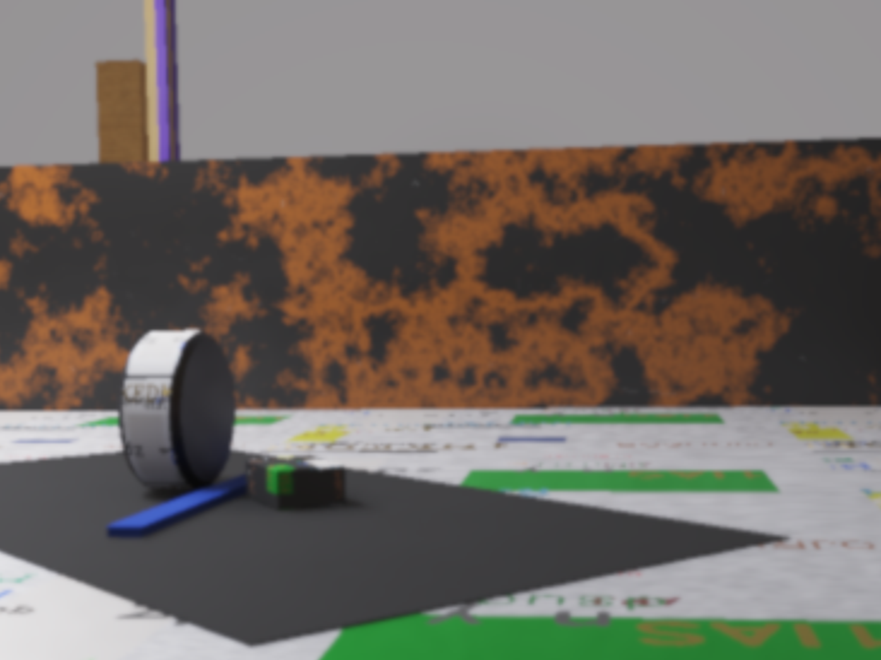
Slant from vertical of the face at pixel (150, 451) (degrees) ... 25
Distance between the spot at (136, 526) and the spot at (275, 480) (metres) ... 0.09
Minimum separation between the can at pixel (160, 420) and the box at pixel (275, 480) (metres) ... 0.03
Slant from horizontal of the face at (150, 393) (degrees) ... 73
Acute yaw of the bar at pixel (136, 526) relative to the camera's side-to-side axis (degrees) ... 78
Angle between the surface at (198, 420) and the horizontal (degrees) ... 90
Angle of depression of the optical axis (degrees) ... 2
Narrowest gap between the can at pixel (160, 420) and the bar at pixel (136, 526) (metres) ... 0.01
